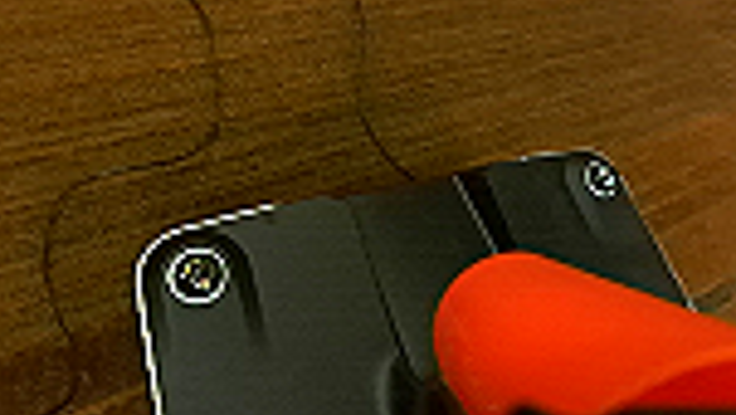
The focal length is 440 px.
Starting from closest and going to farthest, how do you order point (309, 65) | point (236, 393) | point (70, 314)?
point (236, 393) < point (70, 314) < point (309, 65)

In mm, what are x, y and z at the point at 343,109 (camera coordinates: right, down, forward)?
(-43, -174, 790)

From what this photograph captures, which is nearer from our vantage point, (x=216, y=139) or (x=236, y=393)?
(x=236, y=393)

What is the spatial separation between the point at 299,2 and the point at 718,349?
0.951m

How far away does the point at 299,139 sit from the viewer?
0.843 metres

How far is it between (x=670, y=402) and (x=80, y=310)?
30.47 inches

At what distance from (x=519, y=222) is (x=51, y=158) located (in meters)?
0.732

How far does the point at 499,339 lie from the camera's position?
0.137m

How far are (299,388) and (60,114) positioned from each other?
63.9 cm

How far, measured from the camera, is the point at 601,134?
907 mm

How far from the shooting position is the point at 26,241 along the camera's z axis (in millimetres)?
683

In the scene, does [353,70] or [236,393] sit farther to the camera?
[353,70]

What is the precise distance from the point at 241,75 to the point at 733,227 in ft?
3.866

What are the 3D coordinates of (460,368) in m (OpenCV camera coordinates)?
(0.031, 0.054, 0.148)

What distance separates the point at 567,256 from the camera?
57.1 cm

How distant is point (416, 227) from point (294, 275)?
0.595 ft

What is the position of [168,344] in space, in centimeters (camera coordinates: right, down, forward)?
(-18.7, 12.8, 41.9)

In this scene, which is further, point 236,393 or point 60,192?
point 60,192

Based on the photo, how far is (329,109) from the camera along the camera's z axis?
867mm

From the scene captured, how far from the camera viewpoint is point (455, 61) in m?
0.955

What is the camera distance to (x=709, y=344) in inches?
3.63

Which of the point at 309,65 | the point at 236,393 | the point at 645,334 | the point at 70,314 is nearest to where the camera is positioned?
the point at 645,334

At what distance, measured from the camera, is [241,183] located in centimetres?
80.2
